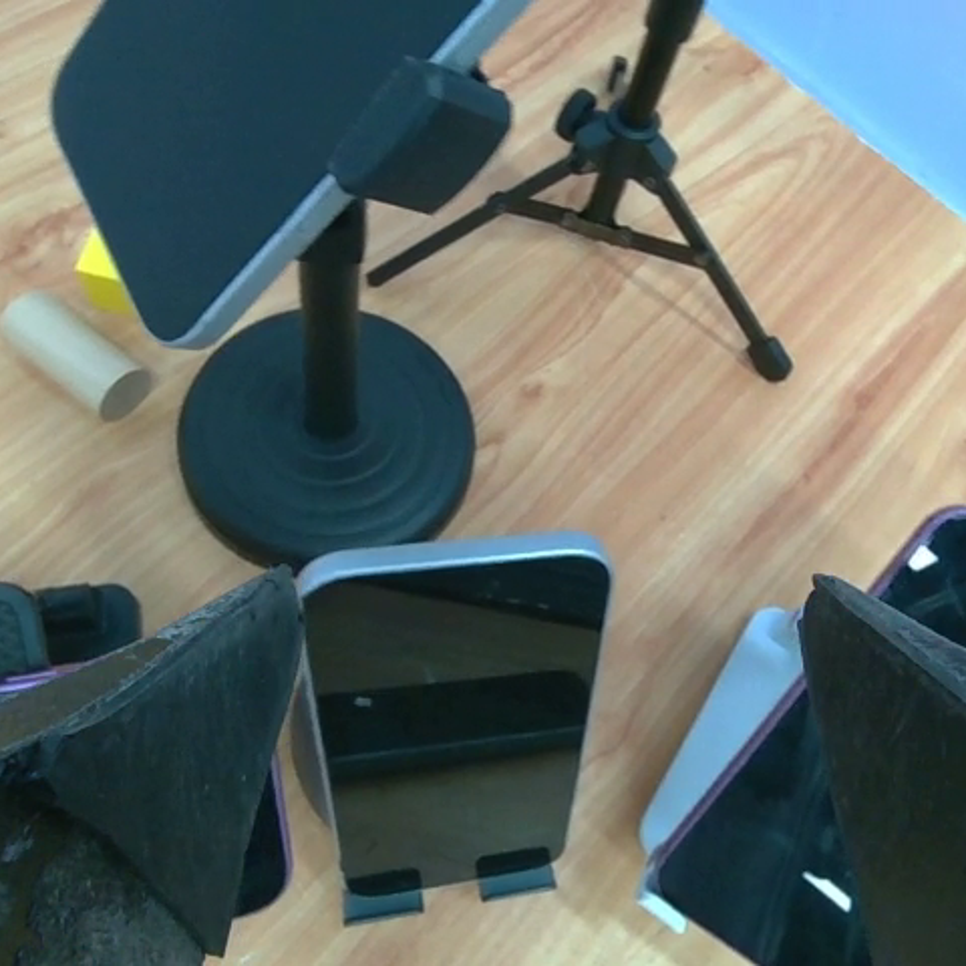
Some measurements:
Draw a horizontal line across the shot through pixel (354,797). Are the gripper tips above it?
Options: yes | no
yes
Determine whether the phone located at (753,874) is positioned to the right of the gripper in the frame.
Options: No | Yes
Yes
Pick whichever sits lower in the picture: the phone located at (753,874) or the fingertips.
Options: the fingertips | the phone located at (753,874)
the phone located at (753,874)
